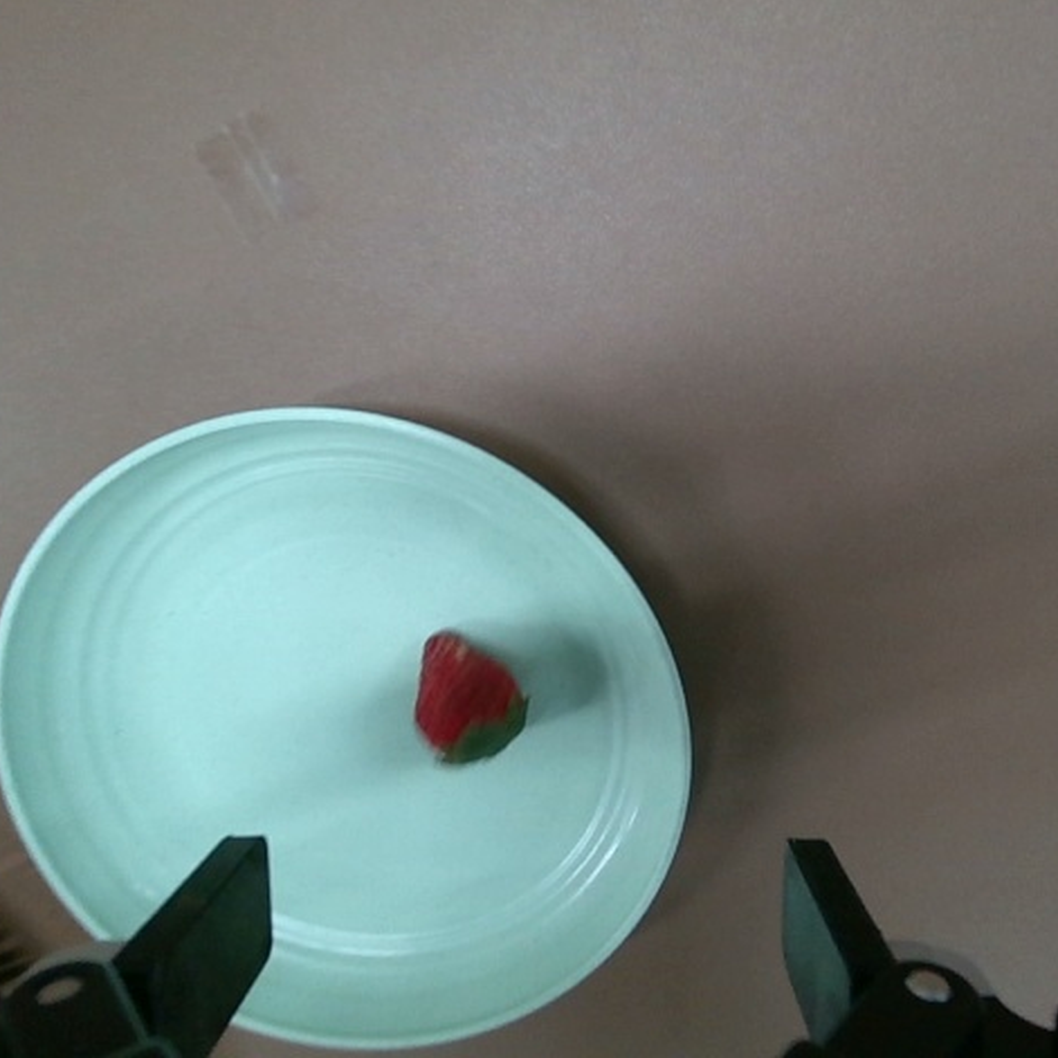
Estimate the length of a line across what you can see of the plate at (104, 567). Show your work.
Actual size ~ 19.6 cm
Edges: (40, 537), (642, 913)
Size in the image = sqrt((642 - 40)**2 + (913 - 537)**2) = 710 px
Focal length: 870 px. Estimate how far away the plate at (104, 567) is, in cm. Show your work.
Distance from the camera = focal length * actual size / size in the image = 870 * 19.6 / 710 = 24.0 cm
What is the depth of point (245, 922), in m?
0.14
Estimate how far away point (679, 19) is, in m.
0.22
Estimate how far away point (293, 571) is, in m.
0.25
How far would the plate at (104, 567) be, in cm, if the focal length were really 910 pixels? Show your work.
Distance from the camera = focal length * actual size / size in the image = 910 * 19.6 / 710 = 25.1 cm
